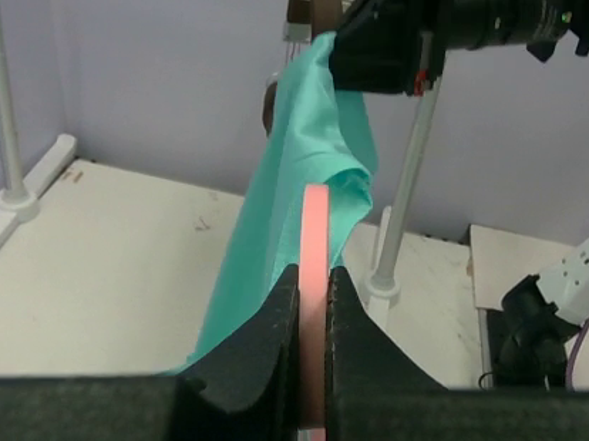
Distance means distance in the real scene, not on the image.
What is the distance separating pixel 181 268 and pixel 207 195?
0.582 feet

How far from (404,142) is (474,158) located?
11.8cm

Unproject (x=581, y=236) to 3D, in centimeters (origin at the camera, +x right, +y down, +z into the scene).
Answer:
(51.0, 3.0, 94.5)

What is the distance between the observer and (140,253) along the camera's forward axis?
2.758ft

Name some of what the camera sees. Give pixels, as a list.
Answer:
- pink hanger (315,228)

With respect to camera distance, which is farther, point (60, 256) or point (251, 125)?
point (251, 125)

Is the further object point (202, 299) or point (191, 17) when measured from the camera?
point (191, 17)

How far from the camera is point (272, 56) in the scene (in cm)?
85.9

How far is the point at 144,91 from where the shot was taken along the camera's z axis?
944 mm

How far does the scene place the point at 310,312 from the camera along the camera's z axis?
0.395ft

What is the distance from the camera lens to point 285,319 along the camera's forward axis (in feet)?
0.343

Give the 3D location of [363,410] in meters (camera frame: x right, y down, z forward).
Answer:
(0.005, 0.013, 0.037)

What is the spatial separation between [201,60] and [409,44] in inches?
22.46

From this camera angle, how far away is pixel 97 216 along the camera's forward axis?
890 millimetres

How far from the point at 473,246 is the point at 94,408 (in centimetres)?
94.8

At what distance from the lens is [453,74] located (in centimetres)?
81.4

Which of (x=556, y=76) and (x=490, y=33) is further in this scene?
(x=556, y=76)

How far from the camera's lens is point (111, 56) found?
916mm
